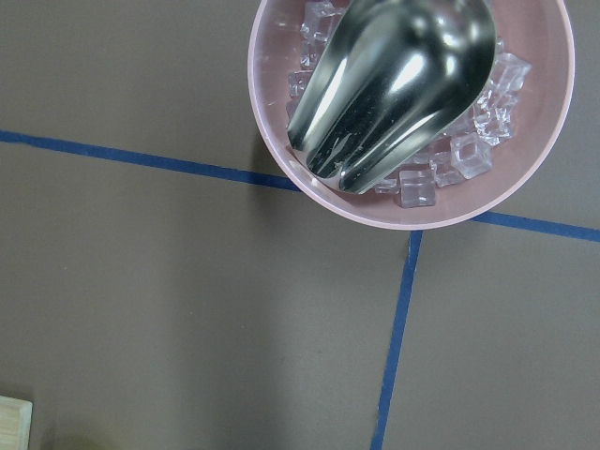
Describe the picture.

A shiny metal scoop rests in a pink bowl of clear cubes on a grey surface marked with blue lines, with parts of other objects at the bottom left.

How far from the camera would you say the point at (x=445, y=60) is (cm)?

26.8

I'd like the distance from the camera to the pink bowl at (x=282, y=140). I need it in cm.

29.6

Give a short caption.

Metal scoop in a bowl of clear cubes

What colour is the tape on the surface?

The tape is blue.

Distance from camera: which is greater, the point at (x=553, y=43) or the point at (x=119, y=28)?

point at (x=119, y=28)

